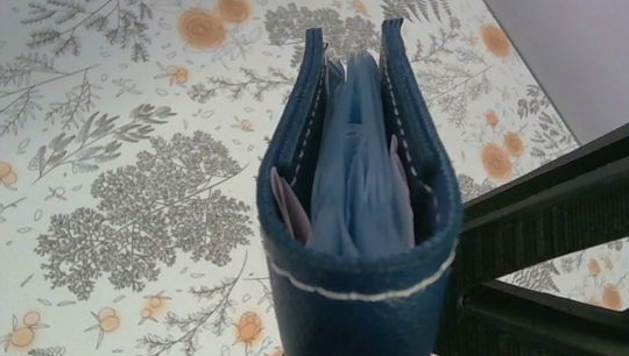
foreground pick, the spot at 478,277 vs the spot at 508,111: spot at 478,277
nearest pick (the spot at 495,55, the spot at 98,247): spot at 98,247
the spot at 495,55 / the spot at 409,34 distance (cm): 12.7
viewer distance to the spot at 162,177 (cm): 37.8
the spot at 122,86 z distance from camera (cm): 39.0
